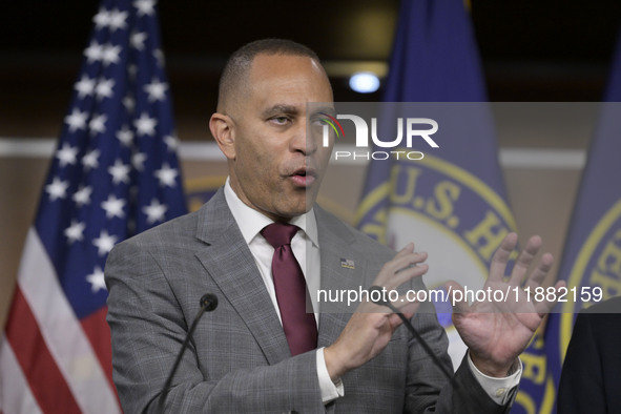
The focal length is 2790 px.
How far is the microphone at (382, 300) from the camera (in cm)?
319.5
